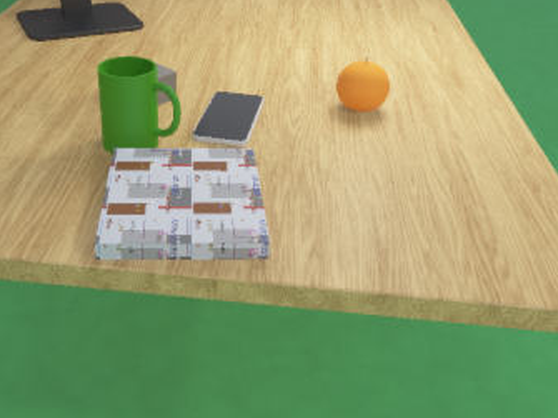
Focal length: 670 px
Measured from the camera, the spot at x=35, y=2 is 1367 millimeters away.
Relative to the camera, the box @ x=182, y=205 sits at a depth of 719 millimeters.
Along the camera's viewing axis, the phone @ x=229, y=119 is 934 millimeters out.
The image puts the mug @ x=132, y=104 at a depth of 805 millimeters.
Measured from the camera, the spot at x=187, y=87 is 1039 millimeters away.
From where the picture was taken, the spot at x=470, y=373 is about 1659 millimeters away.
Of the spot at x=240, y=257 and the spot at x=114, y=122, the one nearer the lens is the spot at x=240, y=257.
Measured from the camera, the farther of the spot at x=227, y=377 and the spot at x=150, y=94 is the spot at x=227, y=377.
